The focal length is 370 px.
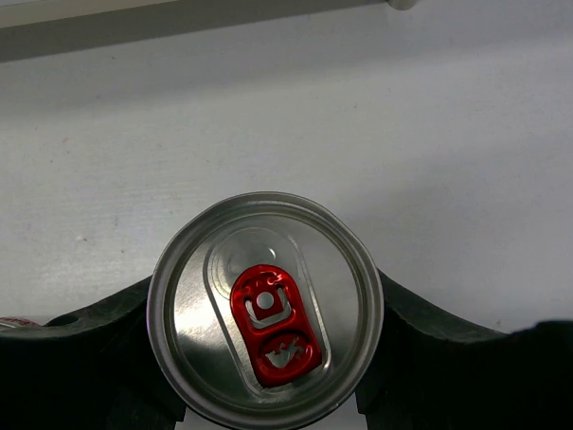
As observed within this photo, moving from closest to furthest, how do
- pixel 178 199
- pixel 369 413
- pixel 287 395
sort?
pixel 287 395 → pixel 369 413 → pixel 178 199

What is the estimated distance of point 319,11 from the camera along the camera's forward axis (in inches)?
11.79

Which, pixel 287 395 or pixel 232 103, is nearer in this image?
pixel 287 395

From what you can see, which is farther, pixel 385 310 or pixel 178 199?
pixel 178 199

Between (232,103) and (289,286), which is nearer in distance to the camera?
(289,286)

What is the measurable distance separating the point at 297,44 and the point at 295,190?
0.401ft

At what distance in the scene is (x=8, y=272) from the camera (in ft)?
0.835

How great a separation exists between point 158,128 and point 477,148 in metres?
0.235

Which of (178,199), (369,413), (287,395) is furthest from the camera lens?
(178,199)

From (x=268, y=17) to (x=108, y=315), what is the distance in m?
0.286

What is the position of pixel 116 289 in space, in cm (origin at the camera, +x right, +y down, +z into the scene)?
(-11.4, 5.0, 25.0)

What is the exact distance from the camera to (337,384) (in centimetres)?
7.6

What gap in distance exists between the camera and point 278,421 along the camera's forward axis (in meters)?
0.074

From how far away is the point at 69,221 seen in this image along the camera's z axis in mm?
262

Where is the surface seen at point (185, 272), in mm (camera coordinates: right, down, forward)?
(-24, 13, 87)

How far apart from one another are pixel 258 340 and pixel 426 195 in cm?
21.3

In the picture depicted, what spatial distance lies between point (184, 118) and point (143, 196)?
0.066m

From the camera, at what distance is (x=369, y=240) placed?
0.253m

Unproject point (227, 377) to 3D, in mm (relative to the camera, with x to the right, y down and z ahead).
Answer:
(-12, 34, 78)

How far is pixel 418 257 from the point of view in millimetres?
249

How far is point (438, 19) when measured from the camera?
0.965 ft

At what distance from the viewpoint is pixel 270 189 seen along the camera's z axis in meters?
0.263

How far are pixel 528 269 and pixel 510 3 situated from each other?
21.5cm
